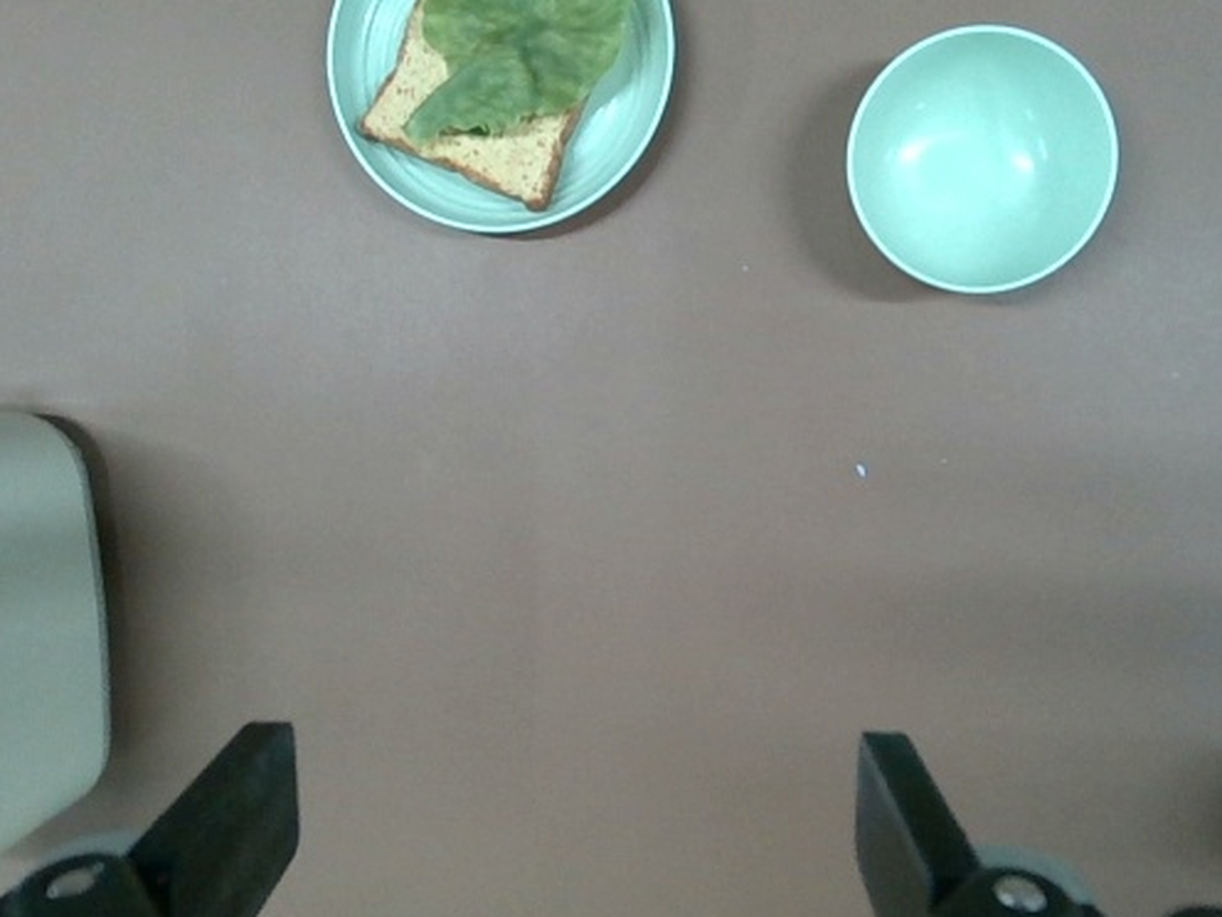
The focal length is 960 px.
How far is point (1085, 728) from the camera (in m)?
0.552
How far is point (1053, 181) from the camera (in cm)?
51.1
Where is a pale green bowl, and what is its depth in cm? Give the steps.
Pixel: (984, 139)
Opposite edges: (848, 158), (1117, 158)
Apparent size = 1117 - 848 = 269 px
Real size ~ 13.4 cm
Distance from the camera = focal length * real size / apparent size = 960 * 13.4 / 269 = 47.8 cm
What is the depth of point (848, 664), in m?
0.563
